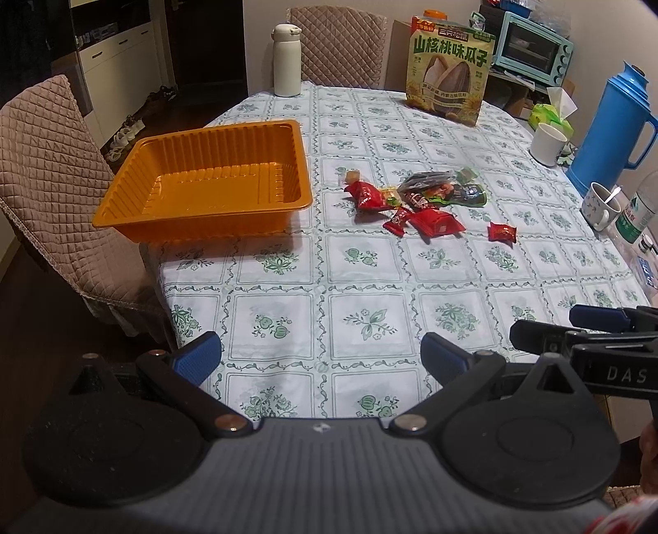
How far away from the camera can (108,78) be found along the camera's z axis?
5.297 ft

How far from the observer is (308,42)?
107.6 cm

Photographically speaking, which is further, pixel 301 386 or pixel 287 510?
pixel 301 386

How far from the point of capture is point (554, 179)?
1.730 feet

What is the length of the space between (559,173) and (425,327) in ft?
1.965

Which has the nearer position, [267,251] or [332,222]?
[267,251]

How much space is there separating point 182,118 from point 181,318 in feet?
8.224

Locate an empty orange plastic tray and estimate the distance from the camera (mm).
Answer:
(206, 164), 463 mm

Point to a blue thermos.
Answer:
(612, 127)

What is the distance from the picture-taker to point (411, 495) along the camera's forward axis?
3.9 cm

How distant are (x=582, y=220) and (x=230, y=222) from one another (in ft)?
2.086

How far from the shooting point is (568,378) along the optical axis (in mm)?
60

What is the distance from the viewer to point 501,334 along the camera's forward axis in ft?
0.985

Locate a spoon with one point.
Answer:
[613, 194]

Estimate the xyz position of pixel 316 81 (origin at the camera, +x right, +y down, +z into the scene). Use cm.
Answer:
(-2.0, -80.0, 121.4)

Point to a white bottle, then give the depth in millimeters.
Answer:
(286, 62), 610 millimeters

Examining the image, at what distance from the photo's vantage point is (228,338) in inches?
11.45

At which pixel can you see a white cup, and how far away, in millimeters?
(547,143), 528 millimeters

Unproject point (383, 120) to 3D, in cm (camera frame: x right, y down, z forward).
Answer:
(13.5, -30.5, 61.2)

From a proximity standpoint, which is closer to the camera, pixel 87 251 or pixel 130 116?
pixel 87 251

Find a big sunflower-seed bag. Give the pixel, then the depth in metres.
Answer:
(448, 70), 0.556 metres

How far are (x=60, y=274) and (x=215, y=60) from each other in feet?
9.225

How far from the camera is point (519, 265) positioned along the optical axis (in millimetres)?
366
